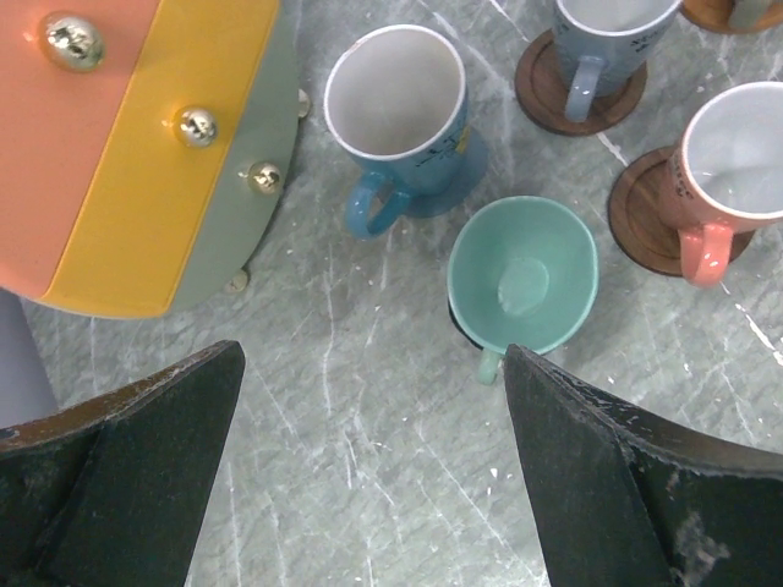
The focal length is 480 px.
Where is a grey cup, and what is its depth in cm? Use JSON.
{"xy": [604, 39], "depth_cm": 25.9}
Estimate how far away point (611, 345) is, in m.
0.32
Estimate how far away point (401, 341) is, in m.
0.36
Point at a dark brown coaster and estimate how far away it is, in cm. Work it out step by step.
Pixel: (645, 239)
Edge pixels: (639, 158), (646, 268)
Apparent span = sqrt((646 - 639)^2 + (268 - 158)^2) = 110 px
True span ≈ 7.6 cm
Depth = focal length * true span / apparent span = 480 * 7.6 / 110 = 33.2 cm
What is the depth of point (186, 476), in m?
0.12
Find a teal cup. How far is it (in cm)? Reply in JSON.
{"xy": [523, 263], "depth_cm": 33.4}
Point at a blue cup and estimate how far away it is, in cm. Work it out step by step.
Pixel: (395, 100)
Edge pixels: (373, 32), (424, 217)
Apparent span = sqrt((424 - 373)^2 + (217 - 32)^2) = 192 px
True span ≈ 13.4 cm
Depth = focal length * true span / apparent span = 480 * 13.4 / 192 = 33.5 cm
